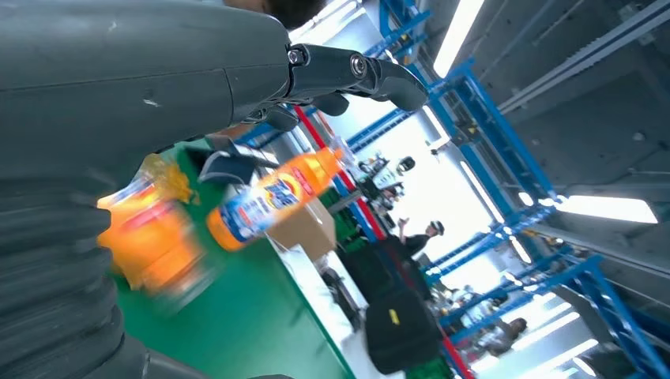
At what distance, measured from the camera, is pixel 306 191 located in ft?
2.001

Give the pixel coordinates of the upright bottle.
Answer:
[272, 198]
